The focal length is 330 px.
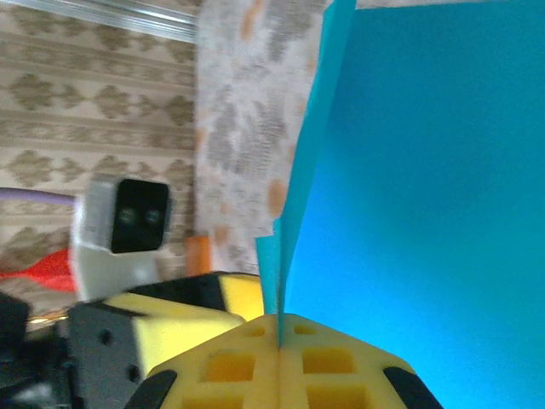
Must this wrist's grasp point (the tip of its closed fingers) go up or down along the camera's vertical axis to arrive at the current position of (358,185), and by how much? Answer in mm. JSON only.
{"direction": "up", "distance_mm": 43}

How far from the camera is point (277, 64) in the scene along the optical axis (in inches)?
13.58

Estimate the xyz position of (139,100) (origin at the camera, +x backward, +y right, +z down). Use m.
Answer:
(-0.690, -0.283, -0.215)

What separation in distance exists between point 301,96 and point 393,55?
17.8cm

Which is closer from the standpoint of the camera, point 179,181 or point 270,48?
point 270,48

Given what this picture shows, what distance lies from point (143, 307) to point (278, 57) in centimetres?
29.2

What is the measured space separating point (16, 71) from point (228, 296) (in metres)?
0.666

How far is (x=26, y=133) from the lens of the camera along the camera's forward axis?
0.608 meters

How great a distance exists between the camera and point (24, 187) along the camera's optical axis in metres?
0.605

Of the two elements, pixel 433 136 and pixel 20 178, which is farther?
pixel 20 178

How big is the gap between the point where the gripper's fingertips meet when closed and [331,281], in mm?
53

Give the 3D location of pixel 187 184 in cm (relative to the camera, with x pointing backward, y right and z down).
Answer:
(-73.2, -19.2, -4.3)

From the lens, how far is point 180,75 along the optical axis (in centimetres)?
72.6

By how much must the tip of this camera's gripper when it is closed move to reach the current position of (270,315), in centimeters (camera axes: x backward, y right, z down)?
(0.5, -0.2, -0.6)

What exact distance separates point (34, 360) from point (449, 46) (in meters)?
0.261

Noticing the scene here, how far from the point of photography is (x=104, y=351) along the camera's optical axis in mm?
122

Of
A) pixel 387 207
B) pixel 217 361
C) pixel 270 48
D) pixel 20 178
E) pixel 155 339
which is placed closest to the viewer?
pixel 217 361

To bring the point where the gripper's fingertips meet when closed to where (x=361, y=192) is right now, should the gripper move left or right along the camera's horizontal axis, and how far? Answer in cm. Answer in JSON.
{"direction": "right", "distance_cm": 3.4}

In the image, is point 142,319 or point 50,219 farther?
point 50,219

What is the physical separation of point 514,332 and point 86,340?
165mm

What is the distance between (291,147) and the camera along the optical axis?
12.52 inches

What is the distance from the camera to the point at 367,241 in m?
0.137

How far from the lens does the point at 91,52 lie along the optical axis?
652 mm

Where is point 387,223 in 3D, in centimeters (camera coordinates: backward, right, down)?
(-13.5, 4.6, 0.8)

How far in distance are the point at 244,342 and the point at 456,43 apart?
0.129 metres

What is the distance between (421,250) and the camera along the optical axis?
0.435 feet

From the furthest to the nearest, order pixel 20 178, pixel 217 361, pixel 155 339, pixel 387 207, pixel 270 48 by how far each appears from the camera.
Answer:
pixel 20 178 → pixel 270 48 → pixel 387 207 → pixel 155 339 → pixel 217 361
